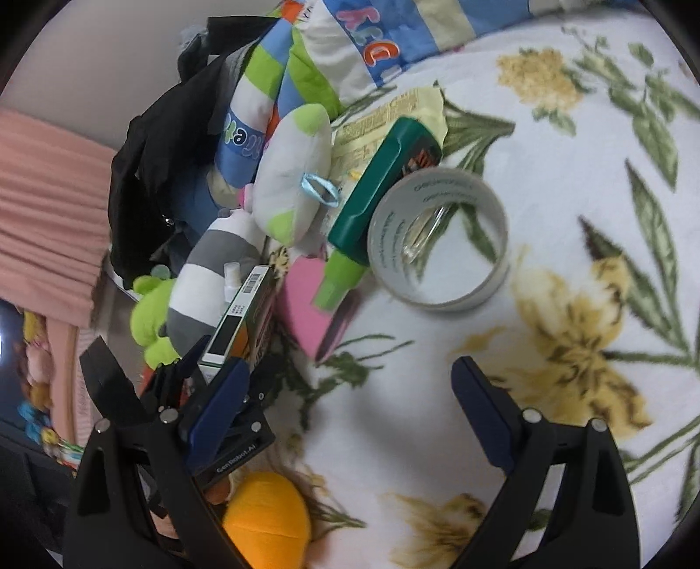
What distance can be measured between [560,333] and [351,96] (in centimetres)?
34.4

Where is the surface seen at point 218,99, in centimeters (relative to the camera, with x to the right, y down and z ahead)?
(-20.6, -28.3, 29.8)

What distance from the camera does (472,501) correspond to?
11.0 centimetres

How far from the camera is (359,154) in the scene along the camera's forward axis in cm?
24.0

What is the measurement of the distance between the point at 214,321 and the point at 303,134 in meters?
0.217

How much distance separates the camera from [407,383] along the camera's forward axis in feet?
0.548

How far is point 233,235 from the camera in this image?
310 mm

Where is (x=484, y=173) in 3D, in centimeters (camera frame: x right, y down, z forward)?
(9.5, -8.1, 16.6)

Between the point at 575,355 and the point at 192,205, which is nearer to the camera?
the point at 575,355

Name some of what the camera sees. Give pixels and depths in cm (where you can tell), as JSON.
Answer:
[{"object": "orange ball", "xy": [267, 521]}, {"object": "tape roll", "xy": [438, 241], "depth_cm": 18.1}, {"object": "box", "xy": [239, 317]}, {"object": "green bottle", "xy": [372, 206], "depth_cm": 15.7}]

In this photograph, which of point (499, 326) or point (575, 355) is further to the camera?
point (499, 326)

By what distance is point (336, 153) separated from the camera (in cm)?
26.2

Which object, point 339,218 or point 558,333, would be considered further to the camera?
point 339,218

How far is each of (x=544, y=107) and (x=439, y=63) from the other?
147 millimetres

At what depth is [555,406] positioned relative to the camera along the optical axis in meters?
0.101

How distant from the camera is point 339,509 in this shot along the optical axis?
0.166 metres

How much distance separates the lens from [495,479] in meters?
0.107

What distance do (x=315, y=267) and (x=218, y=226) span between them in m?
0.167
